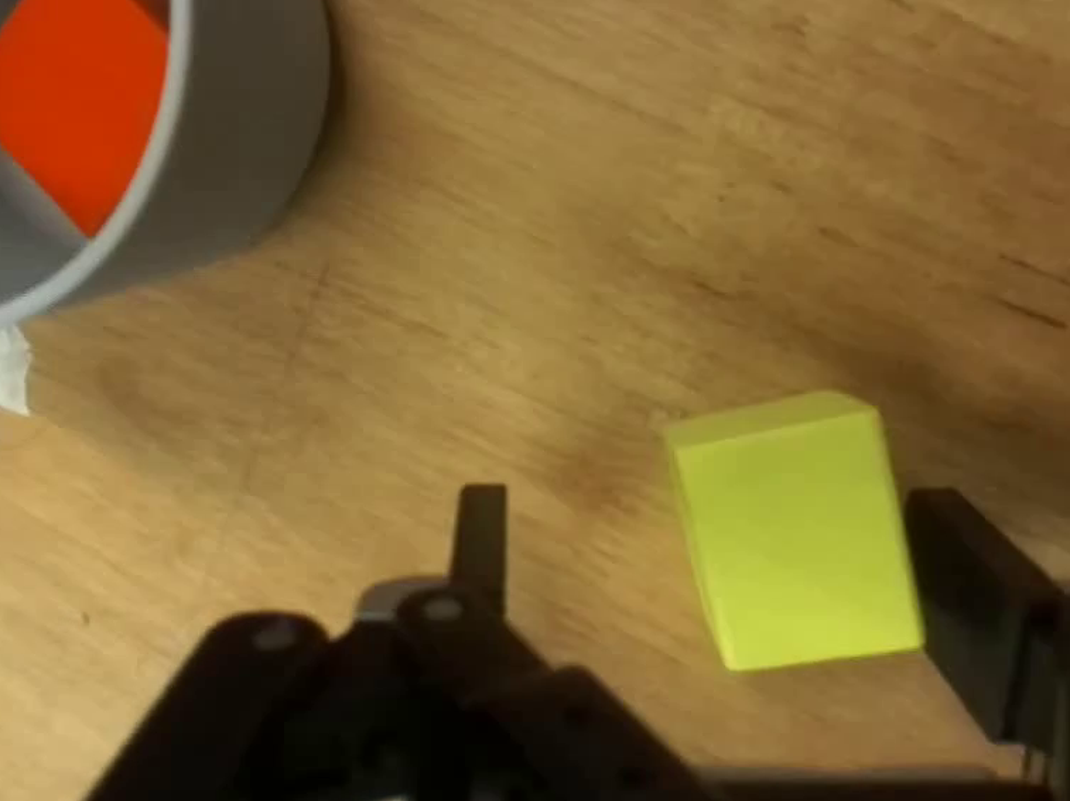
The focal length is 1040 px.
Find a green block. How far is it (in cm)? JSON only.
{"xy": [783, 475], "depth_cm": 14.2}
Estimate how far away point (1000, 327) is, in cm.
16.1
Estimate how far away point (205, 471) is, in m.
0.200
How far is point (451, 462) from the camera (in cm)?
18.7
